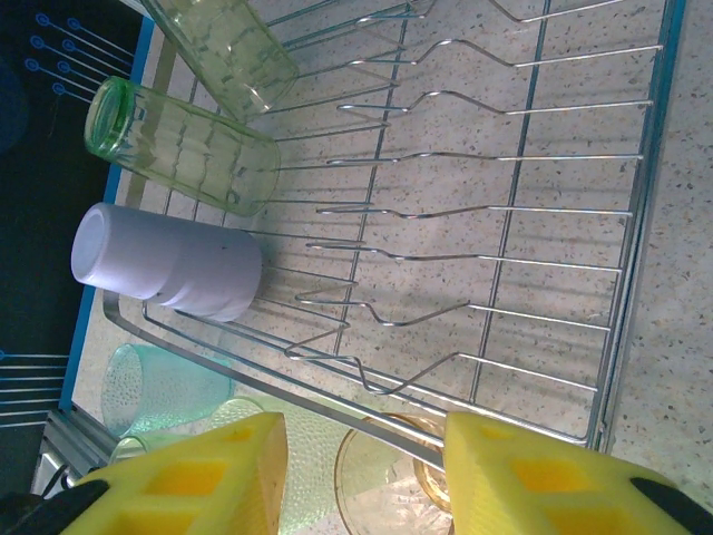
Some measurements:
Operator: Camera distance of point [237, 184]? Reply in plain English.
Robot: Depth: 41 cm.
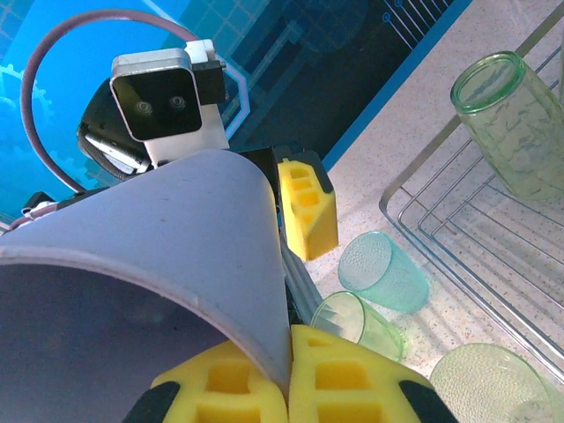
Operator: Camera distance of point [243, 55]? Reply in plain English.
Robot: Depth: 68 cm.
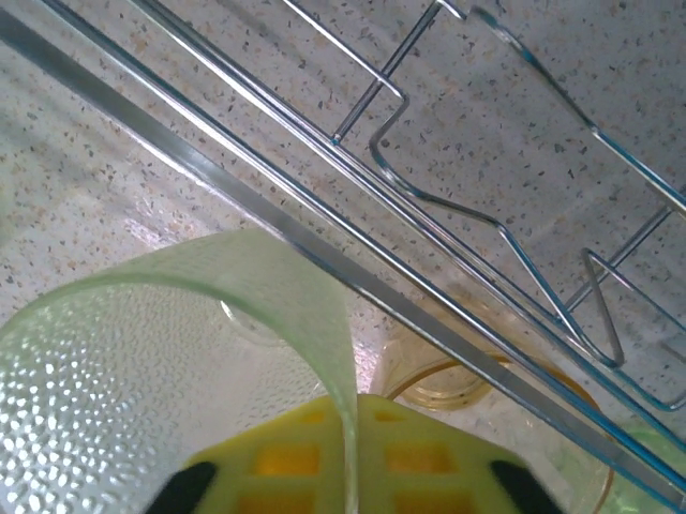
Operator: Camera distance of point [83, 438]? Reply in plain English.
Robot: Depth: 11 cm.
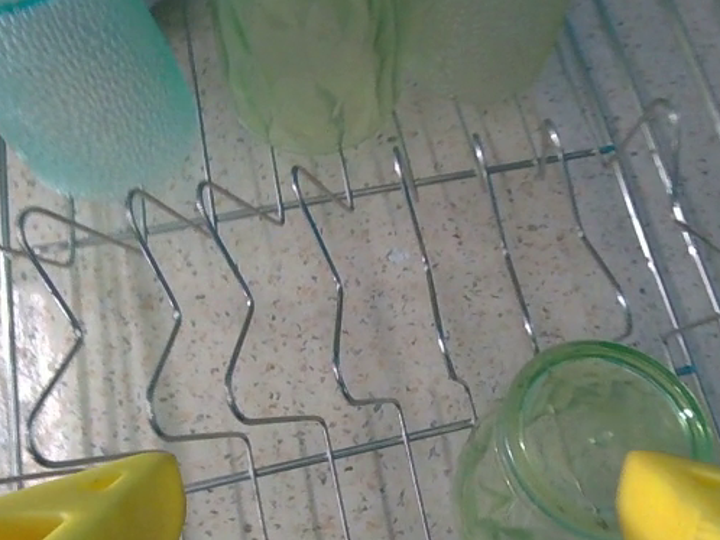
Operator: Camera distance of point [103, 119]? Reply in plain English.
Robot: Depth: 20 cm.
